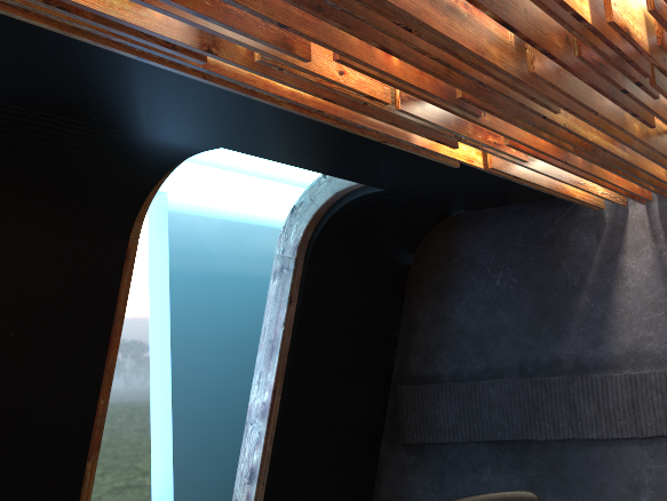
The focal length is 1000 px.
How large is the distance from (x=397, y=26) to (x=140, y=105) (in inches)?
58.5

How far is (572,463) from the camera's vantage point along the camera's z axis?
24.5 feet

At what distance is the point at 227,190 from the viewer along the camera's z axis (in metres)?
8.28

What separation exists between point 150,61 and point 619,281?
493 cm

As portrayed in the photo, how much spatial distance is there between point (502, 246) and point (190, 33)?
16.5 ft

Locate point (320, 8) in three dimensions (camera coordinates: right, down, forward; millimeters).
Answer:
(-39, -728, 2969)

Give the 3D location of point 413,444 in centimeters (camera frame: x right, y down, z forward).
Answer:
(64, 152, 815)

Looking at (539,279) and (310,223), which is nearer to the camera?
(310,223)

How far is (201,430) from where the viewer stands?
7713 mm

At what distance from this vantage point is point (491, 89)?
3.95 meters

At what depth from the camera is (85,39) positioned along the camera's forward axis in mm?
3088

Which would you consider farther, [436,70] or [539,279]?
[539,279]

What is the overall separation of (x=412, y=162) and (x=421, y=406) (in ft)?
9.41

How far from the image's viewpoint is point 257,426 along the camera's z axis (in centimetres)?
694

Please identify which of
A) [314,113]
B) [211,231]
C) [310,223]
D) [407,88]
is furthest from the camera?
[211,231]

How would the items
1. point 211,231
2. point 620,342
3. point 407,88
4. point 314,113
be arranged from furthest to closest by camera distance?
point 211,231 > point 620,342 > point 314,113 > point 407,88

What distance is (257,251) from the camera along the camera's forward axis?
28.1 ft

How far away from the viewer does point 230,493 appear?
7.93 m

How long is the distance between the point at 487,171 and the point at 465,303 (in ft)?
8.27

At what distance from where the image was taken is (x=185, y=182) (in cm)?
784

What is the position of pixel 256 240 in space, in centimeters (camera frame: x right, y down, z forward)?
(-65, -9, 857)

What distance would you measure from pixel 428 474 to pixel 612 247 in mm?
2291
